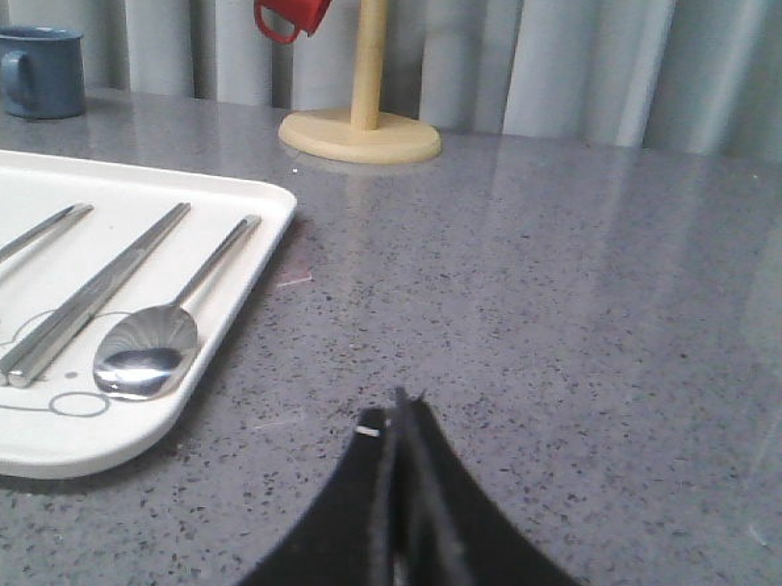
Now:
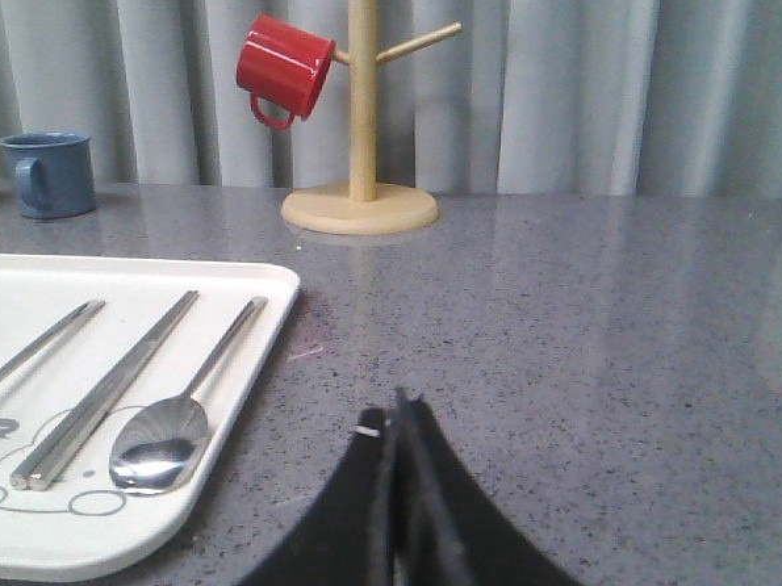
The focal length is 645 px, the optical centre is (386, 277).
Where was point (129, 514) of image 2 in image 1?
[112, 417]
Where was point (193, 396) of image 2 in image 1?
[183, 306]
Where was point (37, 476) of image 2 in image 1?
[17, 373]
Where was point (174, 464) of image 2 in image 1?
[160, 372]
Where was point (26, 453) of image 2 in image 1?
[6, 350]
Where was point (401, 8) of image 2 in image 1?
out of view
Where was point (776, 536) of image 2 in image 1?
[764, 487]
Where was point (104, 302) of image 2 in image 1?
[91, 207]
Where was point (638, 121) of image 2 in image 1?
[653, 70]
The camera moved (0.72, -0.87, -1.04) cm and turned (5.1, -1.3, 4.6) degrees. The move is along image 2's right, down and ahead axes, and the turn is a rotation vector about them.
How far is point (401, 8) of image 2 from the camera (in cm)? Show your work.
Same point in image 1: out of view, so can't triangulate
Depth by eye ≈ 64.3 cm
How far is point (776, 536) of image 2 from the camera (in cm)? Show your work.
Same point in image 1: (764, 487)
Lens distortion: small
With the camera's turn undone = (764, 487) rotated by (-5.1, 1.3, -4.6) degrees = (815, 522)
Parallax in x = 815 − 776 = 39 px
Pixels from centre = 815 − 386 = 429 px
Depth = (focal length × move right − pixels from centre × move ahead) / parallax = (645 × 0.72 − 429 × (-1.04)) / 39 = (464.4 − (-446.16)) / 39 = 910.56 / 39 = 23.3 cm
